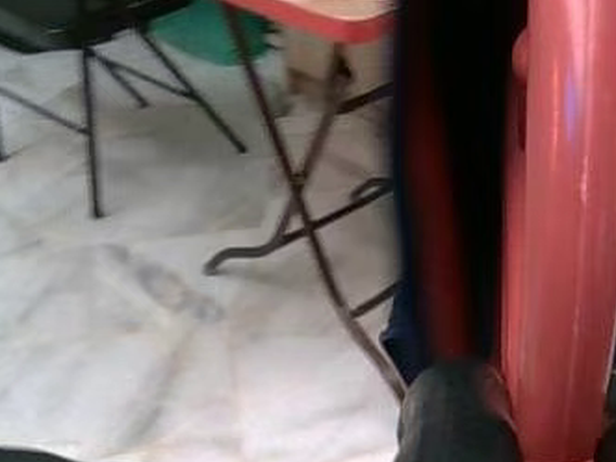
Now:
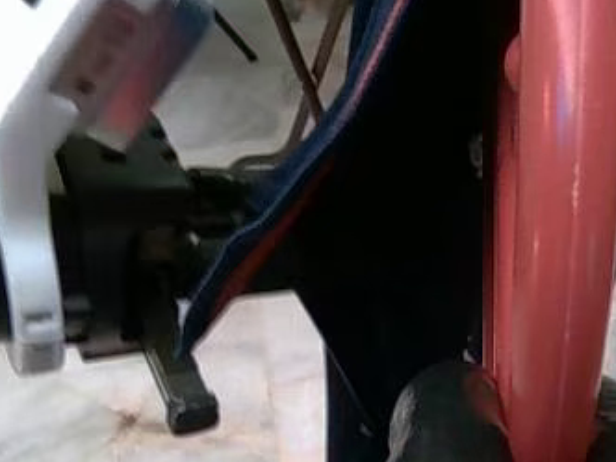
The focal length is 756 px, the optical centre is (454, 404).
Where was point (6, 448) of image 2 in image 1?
out of view
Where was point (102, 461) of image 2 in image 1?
out of view
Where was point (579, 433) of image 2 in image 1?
on the gripper
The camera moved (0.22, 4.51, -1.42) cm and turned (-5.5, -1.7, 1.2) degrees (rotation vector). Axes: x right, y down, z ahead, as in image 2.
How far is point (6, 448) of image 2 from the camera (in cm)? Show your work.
Match in image 1: out of view, so can't triangulate
Depth by eye: about 111.5 cm
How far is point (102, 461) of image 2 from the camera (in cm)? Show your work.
Match in image 1: out of view, so can't triangulate
Depth by eye: about 110.2 cm
